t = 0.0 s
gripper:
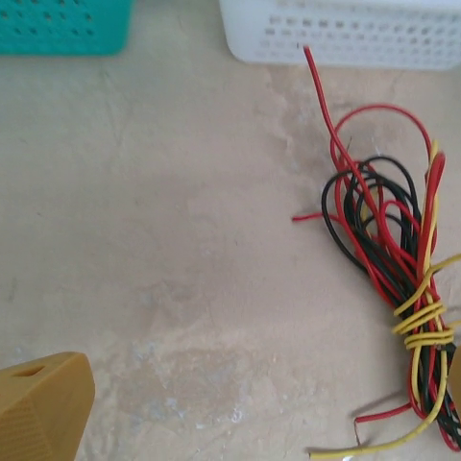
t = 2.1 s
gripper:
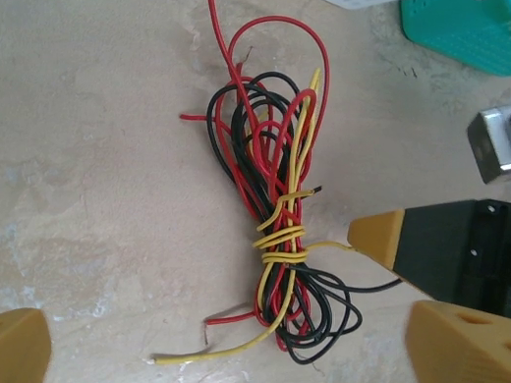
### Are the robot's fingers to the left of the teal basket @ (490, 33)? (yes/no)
yes

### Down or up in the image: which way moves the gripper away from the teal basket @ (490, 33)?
down

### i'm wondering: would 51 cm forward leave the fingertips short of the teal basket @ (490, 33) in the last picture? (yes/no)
no

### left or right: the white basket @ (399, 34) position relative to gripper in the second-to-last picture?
right

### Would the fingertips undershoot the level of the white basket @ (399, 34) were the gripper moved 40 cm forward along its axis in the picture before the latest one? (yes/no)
no

